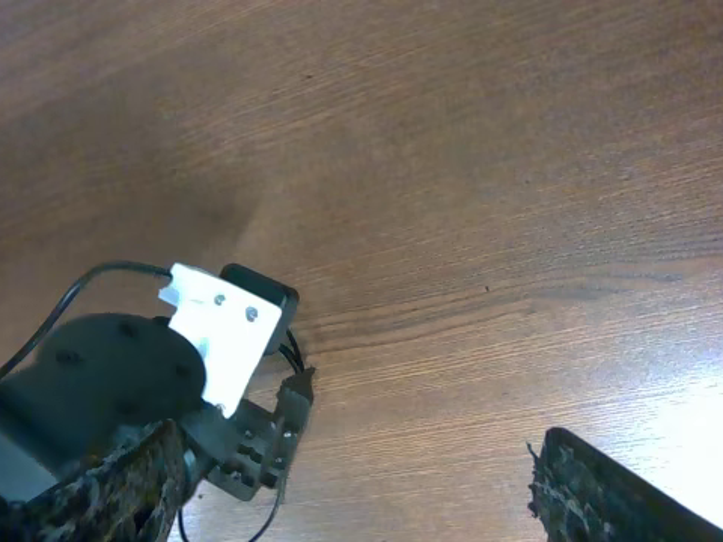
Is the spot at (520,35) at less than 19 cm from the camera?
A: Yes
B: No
B
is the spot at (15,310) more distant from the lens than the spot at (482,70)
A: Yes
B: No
A
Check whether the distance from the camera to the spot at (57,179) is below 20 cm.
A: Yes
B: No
B
